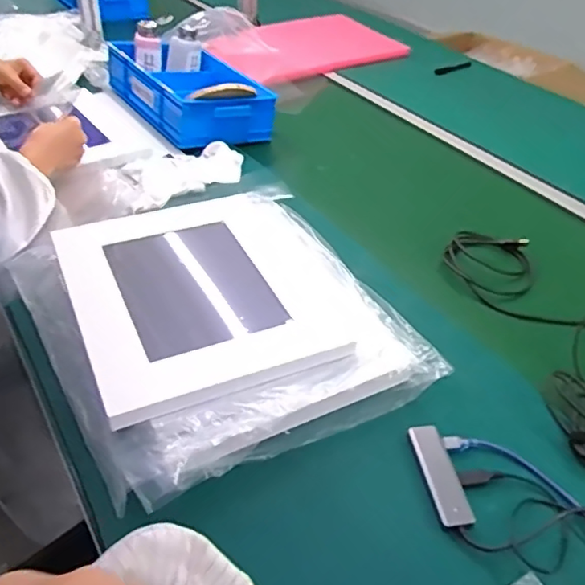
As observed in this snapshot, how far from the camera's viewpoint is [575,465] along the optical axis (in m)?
0.559

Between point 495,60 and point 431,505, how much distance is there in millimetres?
2067

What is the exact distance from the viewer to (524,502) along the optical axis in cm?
52.5

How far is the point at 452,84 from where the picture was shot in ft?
5.022

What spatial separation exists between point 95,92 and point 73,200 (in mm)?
557

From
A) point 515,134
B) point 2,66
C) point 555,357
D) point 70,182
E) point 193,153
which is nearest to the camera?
point 555,357

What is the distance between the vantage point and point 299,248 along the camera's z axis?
28.63 inches

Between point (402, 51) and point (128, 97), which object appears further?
point (402, 51)

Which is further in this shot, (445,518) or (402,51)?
(402,51)

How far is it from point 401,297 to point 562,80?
5.722 feet

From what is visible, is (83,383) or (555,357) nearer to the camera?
(83,383)

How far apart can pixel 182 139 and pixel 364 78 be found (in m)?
0.696

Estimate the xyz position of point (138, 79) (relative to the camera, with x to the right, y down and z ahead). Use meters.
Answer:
(-0.330, -0.455, 1.265)

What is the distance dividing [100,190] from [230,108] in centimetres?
30.6

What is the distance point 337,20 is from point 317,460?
144.3 centimetres

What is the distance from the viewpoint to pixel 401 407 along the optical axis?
604 mm

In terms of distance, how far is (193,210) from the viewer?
779 mm

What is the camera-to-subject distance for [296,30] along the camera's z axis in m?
1.643

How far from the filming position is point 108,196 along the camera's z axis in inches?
36.20

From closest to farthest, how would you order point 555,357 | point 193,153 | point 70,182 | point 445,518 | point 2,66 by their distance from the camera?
point 445,518 → point 555,357 → point 70,182 → point 193,153 → point 2,66

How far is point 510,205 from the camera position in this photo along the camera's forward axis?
1039 mm

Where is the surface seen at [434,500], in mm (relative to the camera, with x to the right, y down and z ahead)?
(125, 183, 521)

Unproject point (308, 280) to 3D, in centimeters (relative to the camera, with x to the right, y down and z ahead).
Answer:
(1.9, -1.4, 66.8)
